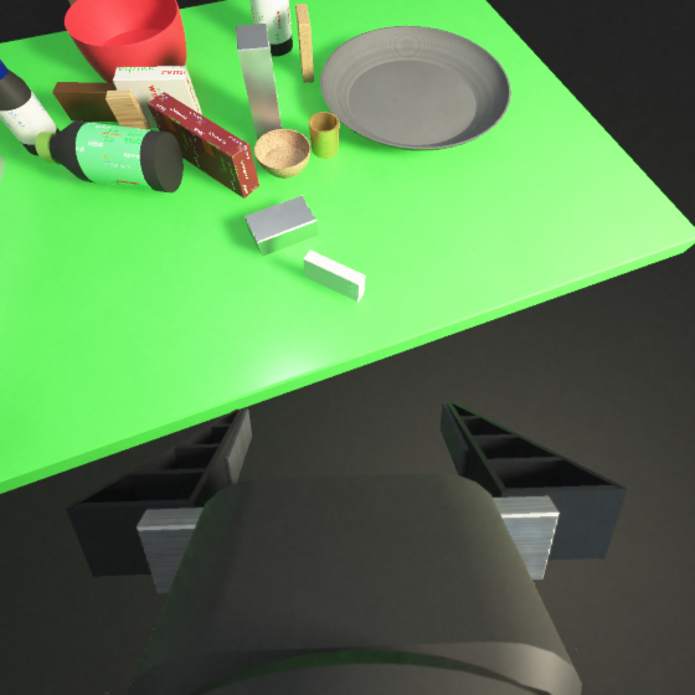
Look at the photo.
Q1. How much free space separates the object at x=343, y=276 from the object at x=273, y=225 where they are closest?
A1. 3.5 centimetres.

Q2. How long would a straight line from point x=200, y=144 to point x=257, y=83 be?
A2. 8.4 centimetres.

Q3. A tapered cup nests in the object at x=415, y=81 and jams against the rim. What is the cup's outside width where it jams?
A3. 22.1 centimetres.

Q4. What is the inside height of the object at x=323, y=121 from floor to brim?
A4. 3.1 centimetres.

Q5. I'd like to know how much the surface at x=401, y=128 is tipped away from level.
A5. 0°.

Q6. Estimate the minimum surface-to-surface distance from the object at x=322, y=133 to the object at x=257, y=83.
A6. 3.3 centimetres.

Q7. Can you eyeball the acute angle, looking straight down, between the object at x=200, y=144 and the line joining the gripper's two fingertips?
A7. 40°.

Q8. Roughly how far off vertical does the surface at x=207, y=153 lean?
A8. 0°.

